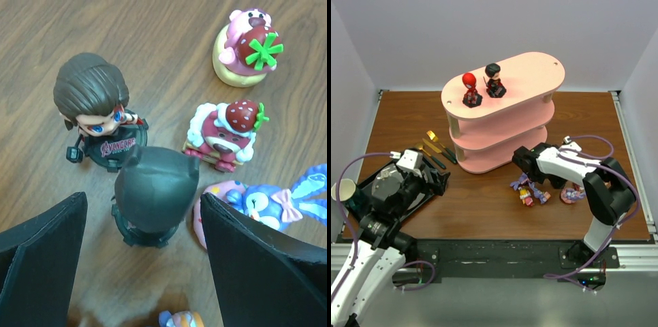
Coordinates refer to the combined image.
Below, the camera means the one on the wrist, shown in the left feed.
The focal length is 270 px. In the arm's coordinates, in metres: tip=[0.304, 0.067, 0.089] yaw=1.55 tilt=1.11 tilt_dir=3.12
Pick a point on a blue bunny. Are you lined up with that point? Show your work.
Blue bunny: at (293, 200)
Spot straight below the gripper: (142, 199)
Offset right in the picture: about 0.097 m
Offset up in the picture: about 0.002 m
Picture right, in the arm's axes = (cos(yaw), sin(yaw)) = (cos(1.55), sin(1.55)) = (0.021, 1.000)
Picture up, in the arm's axes = (-sin(yaw), cos(yaw)) = (-1.000, 0.021)
Move = offset right * picture right + offset up * picture up = 0.097 * (0.021, 1.000) + 0.002 * (-1.000, 0.021) = (0.000, 0.097) m
Goal = tip + move = (0.304, 0.067) + (0.000, 0.097) = (0.304, 0.164) m
Distance to move = sqrt(0.000^2 + 0.097^2) = 0.097 m
Lined up (within 0.02 m)? 0.097 >= 0.02, so no
